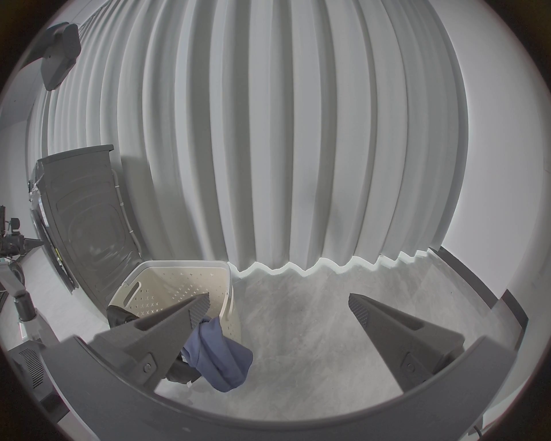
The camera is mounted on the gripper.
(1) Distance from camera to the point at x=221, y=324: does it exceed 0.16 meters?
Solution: yep
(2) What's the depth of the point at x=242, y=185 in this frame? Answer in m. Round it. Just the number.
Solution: 0.69
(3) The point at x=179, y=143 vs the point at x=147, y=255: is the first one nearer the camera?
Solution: yep
